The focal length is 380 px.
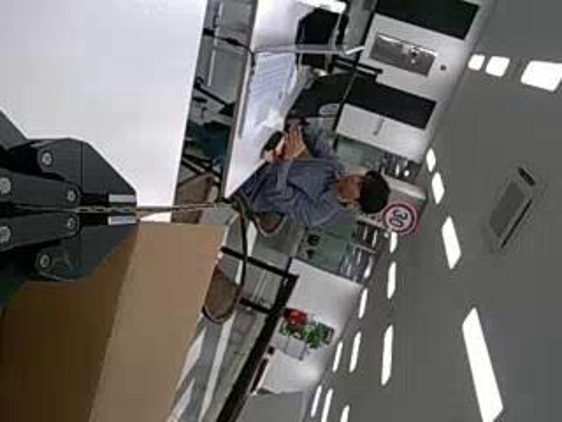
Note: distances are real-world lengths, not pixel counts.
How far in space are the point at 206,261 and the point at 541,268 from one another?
3.276m

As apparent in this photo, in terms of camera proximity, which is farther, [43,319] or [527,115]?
[527,115]

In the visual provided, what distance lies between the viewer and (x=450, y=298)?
4508 mm

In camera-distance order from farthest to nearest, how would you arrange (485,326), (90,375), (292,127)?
(485,326), (292,127), (90,375)

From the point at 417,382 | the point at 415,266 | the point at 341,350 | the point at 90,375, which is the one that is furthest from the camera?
the point at 341,350

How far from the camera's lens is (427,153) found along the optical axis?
7821mm

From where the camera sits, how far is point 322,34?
1.418 meters

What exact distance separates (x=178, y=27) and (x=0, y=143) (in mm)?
378

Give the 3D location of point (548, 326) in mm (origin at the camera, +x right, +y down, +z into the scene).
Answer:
(1835, 790, 2547)

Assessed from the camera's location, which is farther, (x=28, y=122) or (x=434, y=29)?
(x=434, y=29)

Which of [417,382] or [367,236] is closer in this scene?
[417,382]

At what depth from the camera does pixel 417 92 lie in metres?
7.405

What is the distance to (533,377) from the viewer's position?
249.2 centimetres

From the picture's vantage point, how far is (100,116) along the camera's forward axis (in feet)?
1.223

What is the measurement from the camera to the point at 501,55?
5820 millimetres

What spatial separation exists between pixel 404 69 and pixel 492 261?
4797 mm

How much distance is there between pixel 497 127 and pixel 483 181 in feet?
2.738

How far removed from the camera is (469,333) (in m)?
3.649

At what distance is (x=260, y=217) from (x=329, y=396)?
23.580ft

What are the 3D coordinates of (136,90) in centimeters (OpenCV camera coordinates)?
(-15.5, -12.9, 40.9)

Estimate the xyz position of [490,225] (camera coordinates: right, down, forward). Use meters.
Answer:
(2.245, 0.160, 4.002)

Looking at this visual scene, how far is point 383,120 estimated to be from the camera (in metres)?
7.626

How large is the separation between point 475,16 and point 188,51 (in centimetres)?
808.2
